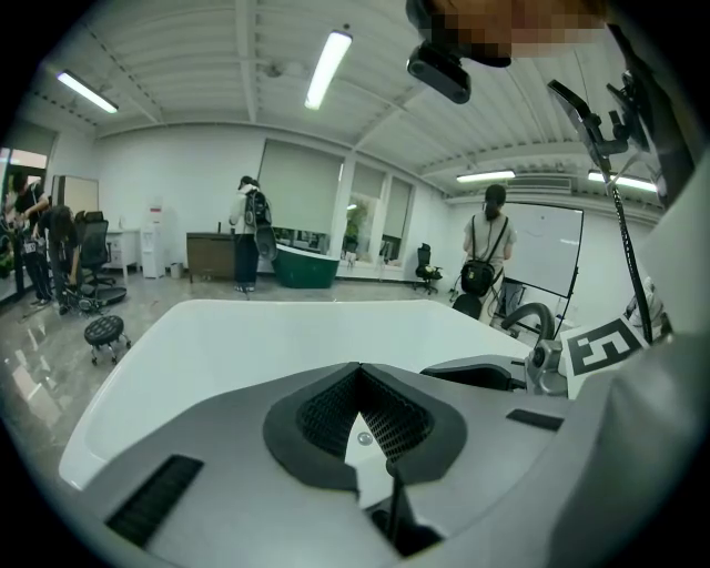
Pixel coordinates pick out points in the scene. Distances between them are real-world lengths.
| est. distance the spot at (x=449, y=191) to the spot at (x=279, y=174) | 4.22 m |
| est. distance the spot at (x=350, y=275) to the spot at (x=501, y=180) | 4.01 m |
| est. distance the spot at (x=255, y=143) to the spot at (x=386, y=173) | 2.77 m |
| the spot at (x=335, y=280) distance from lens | 3.56 m |
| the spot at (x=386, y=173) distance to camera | 3.45 m |
